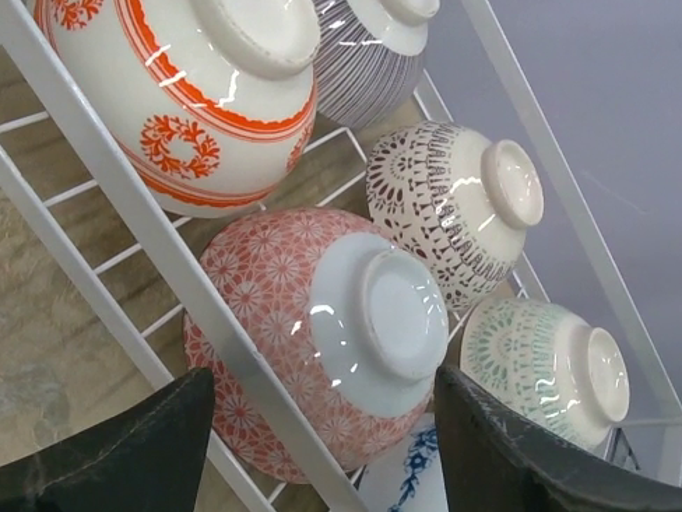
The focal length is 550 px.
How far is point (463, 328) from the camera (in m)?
0.330
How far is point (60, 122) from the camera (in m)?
0.127
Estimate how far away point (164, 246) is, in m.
0.133
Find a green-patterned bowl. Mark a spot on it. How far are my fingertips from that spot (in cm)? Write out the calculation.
Where the fingertips would meet: at (323, 379), depth: about 14.8 cm
Green-patterned bowl: at (552, 367), depth: about 29.1 cm
Forward = object depth - fingertip depth = 29.1 - 14.8 = 14.3 cm
Right of the fingertips: about 11.5 cm
Down from the fingertips: about 1.8 cm
Straight-line distance = sqrt(forward^2 + right^2 + down^2) = sqrt(14.3^2 + 11.5^2 + 1.8^2) = 18.4 cm
